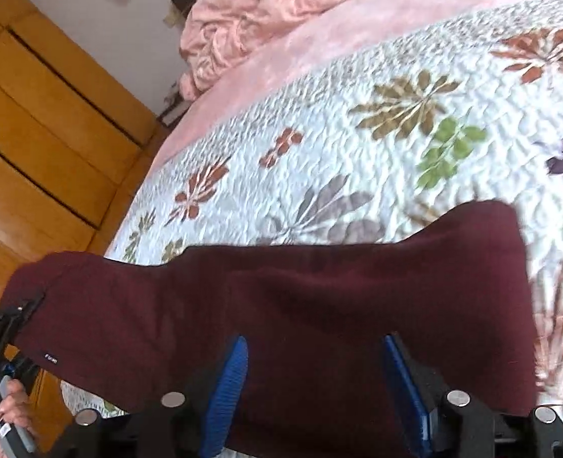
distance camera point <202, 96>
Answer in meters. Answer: Around 1.261 m
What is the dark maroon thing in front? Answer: A piece of cloth or a garment
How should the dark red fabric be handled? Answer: Grip it firmly by the edges and keep it from bunching up
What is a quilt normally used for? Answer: It is used to cover a bed and keep people warm.
